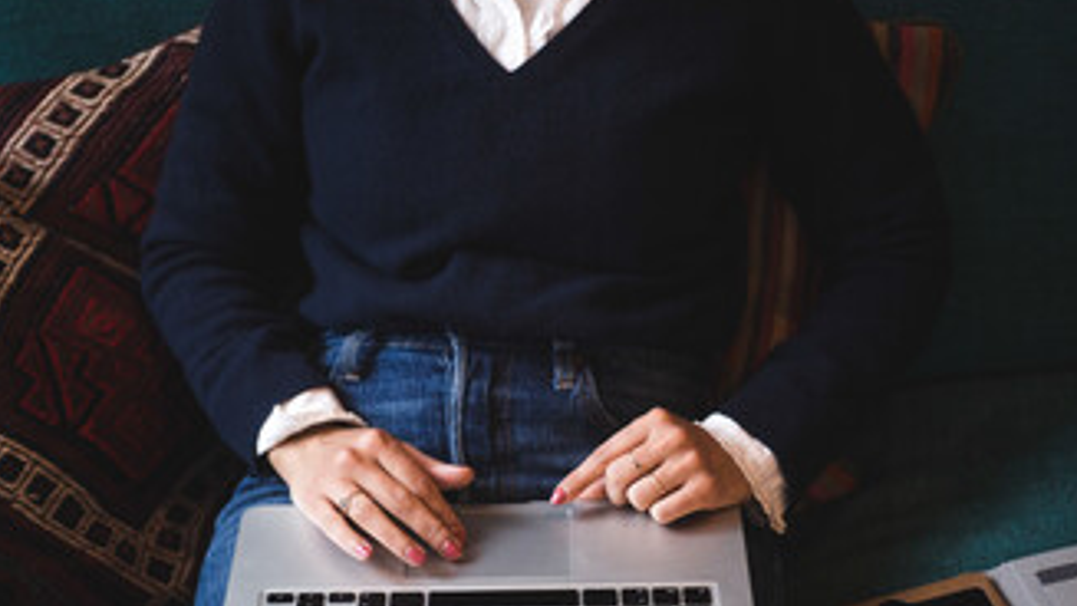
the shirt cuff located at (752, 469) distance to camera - 81.8 cm
